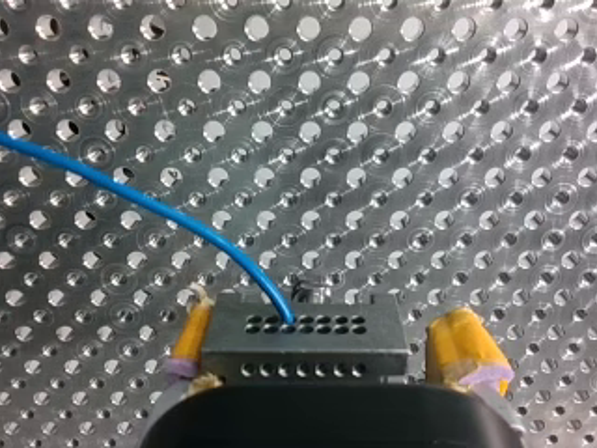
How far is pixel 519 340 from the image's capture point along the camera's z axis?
27.6 cm

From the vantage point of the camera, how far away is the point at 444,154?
0.237m

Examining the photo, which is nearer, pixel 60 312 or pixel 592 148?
pixel 592 148

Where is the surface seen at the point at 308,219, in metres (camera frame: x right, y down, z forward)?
(0.005, -0.002, 0.249)

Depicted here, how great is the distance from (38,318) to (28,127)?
0.290 feet

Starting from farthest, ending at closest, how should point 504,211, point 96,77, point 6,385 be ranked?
point 6,385 > point 504,211 > point 96,77

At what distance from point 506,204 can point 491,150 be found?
2.7 cm

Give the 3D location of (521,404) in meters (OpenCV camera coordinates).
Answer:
(0.119, 0.096, 0.292)

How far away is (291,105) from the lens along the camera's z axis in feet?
0.747

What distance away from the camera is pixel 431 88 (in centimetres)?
22.4

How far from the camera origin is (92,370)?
274 mm

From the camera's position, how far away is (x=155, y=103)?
0.226 m

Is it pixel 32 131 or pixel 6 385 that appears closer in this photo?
pixel 32 131

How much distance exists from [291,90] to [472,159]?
0.270 feet

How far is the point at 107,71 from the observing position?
22.3cm

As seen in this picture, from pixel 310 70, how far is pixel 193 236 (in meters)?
0.087

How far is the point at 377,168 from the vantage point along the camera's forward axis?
239 millimetres
